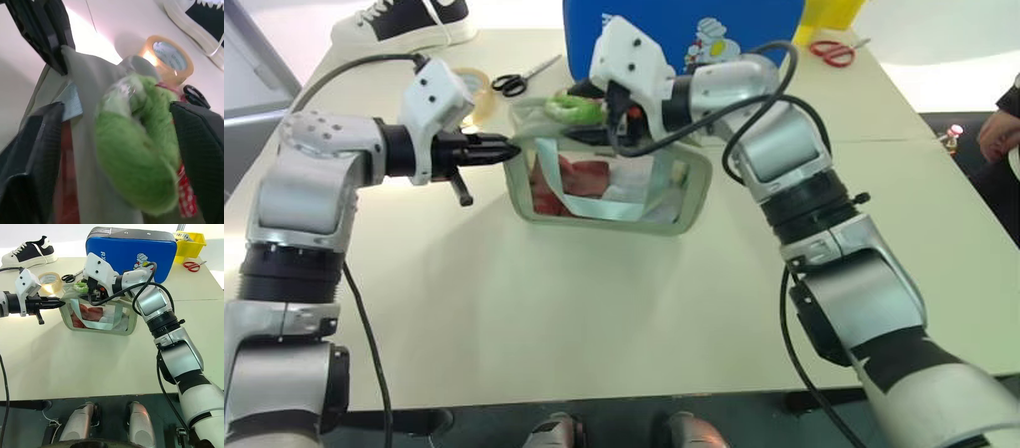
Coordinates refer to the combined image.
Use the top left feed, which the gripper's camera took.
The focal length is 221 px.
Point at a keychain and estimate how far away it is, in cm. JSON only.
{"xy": [195, 96], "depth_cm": 42.4}
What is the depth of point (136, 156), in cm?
8.0
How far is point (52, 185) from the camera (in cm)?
7.5
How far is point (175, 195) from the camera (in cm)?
7.8
